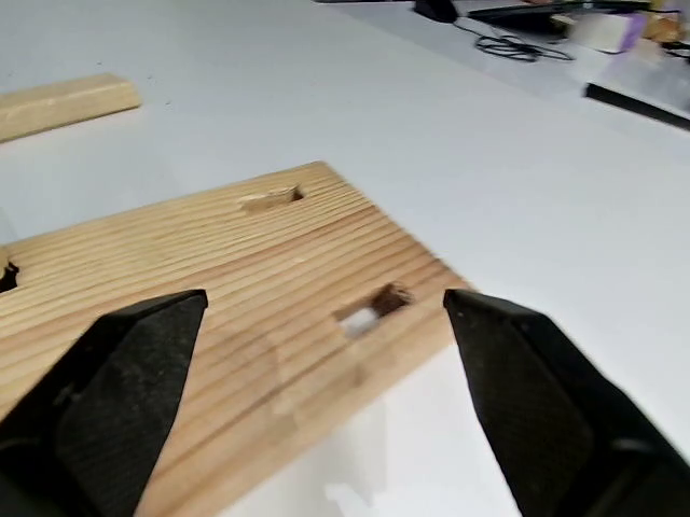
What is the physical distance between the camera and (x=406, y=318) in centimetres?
13.8

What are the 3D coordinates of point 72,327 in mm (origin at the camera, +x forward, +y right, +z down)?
(114, -93, 18)

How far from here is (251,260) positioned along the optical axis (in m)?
0.147

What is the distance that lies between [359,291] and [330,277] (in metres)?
0.015

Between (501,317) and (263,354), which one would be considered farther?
(263,354)

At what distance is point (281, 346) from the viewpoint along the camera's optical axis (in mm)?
122

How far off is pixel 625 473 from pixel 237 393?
3.86 inches

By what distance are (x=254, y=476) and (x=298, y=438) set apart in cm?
1.5

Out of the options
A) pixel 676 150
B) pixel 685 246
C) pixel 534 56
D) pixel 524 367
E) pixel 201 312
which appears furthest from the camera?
pixel 534 56

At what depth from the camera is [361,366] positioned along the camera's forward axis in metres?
0.120

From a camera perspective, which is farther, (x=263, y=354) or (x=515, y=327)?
(x=263, y=354)

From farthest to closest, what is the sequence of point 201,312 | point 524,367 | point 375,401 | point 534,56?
point 534,56
point 375,401
point 201,312
point 524,367

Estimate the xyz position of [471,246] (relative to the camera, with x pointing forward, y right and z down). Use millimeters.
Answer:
(199, 80, -19)

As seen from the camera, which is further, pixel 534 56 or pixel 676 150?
pixel 534 56

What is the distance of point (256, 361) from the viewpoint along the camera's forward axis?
117mm

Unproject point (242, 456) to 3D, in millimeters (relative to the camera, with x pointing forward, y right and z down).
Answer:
(96, -29, 53)

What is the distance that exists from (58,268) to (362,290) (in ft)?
0.399

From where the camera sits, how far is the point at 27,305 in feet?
0.384

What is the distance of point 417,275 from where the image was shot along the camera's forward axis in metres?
0.154

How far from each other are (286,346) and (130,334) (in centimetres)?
6.3

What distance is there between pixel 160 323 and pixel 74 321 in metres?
0.066

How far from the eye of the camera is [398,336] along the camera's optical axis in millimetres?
131

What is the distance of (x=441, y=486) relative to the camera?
0.381 feet
